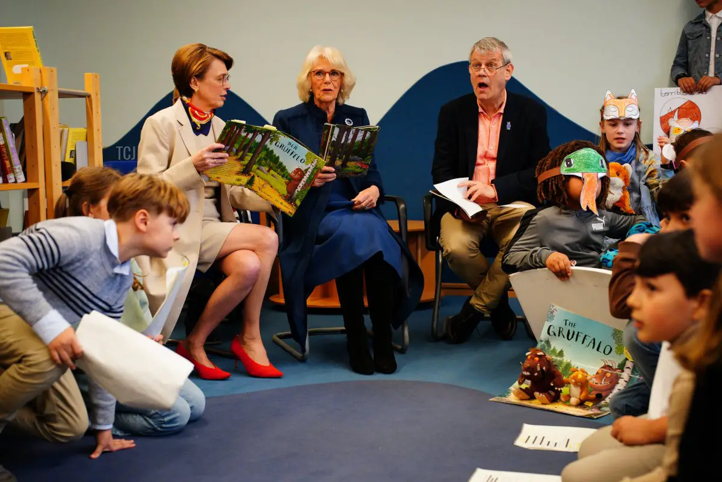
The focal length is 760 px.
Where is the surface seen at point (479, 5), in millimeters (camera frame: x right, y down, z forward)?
(763, -1520, 4895)

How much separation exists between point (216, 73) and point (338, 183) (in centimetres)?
76

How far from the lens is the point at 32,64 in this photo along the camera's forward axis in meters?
3.47

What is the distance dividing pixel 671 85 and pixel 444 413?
9.33 feet

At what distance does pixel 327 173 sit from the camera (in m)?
3.38

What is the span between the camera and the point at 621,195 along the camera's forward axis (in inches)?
137

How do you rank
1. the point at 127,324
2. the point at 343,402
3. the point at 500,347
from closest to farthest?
the point at 127,324 → the point at 343,402 → the point at 500,347

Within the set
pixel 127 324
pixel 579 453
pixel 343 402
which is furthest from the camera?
pixel 343 402

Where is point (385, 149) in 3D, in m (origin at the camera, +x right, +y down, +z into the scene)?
(0.16, -0.62, 5.13)

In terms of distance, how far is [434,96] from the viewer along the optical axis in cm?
503

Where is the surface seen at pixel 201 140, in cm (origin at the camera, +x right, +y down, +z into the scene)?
(-70, -44, 333)

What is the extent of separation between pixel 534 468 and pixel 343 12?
372cm

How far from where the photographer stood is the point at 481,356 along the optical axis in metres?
3.55

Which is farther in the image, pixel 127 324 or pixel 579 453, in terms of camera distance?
pixel 127 324

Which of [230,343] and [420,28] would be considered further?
[420,28]

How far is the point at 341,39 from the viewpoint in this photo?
5156 millimetres

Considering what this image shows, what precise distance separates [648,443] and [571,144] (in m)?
1.70

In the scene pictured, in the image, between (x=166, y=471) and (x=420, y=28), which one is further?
(x=420, y=28)

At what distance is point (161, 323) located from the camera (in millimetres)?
2363

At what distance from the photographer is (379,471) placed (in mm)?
2246

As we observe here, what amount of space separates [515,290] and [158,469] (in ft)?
5.01

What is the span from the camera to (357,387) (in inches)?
122

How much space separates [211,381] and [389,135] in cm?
247
